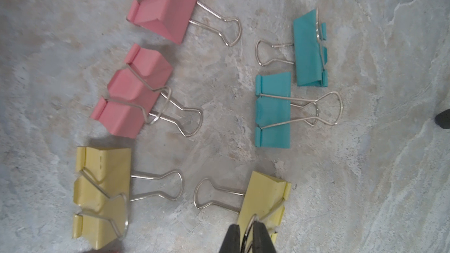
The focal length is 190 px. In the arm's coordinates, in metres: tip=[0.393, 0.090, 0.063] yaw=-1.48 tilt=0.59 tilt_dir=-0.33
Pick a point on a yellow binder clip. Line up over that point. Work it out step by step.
Yellow binder clip: at (266, 195)
Going straight down, the gripper lands at: (230, 201)
Offset right in the picture: about 0.022 m
Offset up in the picture: about 0.008 m
Picture right, in the arm's axes = (cos(yaw), sin(yaw)) = (cos(-1.48), sin(-1.48)) = (0.091, -0.996)
Picture up, in the arm's axes = (-sin(yaw), cos(yaw)) = (0.996, 0.091)
Move = offset right * picture right + offset up * picture up = 0.022 * (0.091, -0.996) + 0.008 * (0.996, 0.091) = (0.010, -0.021) m
Goal = tip + move = (0.393, 0.090) + (0.010, -0.021) = (0.403, 0.069) m
Distance to move = sqrt(0.010^2 + (-0.021)^2) = 0.023 m
Lined up already (within 0.02 m)? 0.023 >= 0.02, so no
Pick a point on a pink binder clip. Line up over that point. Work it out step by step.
Pink binder clip: at (161, 11)
Going straight down, the gripper lands at: (230, 201)
Offset right in the picture: about -0.047 m
Offset up in the picture: about 0.112 m
Picture right, in the arm's axes = (cos(yaw), sin(yaw)) = (cos(-1.48), sin(-1.48)) = (0.091, -0.996)
Picture up, in the arm's axes = (-sin(yaw), cos(yaw)) = (0.996, 0.091)
Move = offset right * picture right + offset up * picture up = -0.047 * (0.091, -0.996) + 0.112 * (0.996, 0.091) = (0.107, 0.057) m
Goal = tip + move = (0.393, 0.090) + (0.107, 0.057) = (0.500, 0.147) m
Distance to move = sqrt(0.107^2 + 0.057^2) = 0.121 m
Lined up already (within 0.02 m)? 0.121 >= 0.02, so no
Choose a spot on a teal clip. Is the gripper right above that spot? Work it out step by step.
Teal clip: at (273, 86)
Going straight down, the gripper lands at: (230, 201)
Offset right in the picture: about 0.028 m
Offset up in the picture: about 0.080 m
Picture right, in the arm's axes = (cos(yaw), sin(yaw)) = (cos(-1.48), sin(-1.48)) = (0.091, -0.996)
Picture up, in the arm's axes = (-sin(yaw), cos(yaw)) = (0.996, 0.091)
Move = offset right * picture right + offset up * picture up = 0.028 * (0.091, -0.996) + 0.080 * (0.996, 0.091) = (0.082, -0.021) m
Goal = tip + move = (0.393, 0.090) + (0.082, -0.021) = (0.475, 0.069) m
Distance to move = sqrt(0.082^2 + (-0.021)^2) = 0.085 m
Lined up (within 0.02 m)? 0.085 >= 0.02, so no
